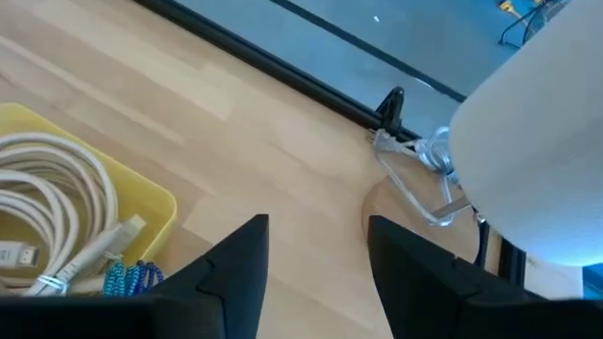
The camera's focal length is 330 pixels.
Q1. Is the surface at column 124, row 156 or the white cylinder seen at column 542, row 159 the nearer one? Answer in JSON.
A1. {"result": "white cylinder seen at column 542, row 159"}

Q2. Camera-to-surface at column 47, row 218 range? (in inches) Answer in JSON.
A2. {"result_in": 10}

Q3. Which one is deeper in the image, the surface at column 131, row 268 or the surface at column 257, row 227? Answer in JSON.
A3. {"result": "surface at column 131, row 268"}

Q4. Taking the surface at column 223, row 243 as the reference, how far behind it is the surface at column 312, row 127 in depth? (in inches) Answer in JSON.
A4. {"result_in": 14}

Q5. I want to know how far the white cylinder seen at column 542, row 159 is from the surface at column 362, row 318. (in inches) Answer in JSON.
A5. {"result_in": 10}

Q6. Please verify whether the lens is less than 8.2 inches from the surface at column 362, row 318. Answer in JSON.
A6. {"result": false}

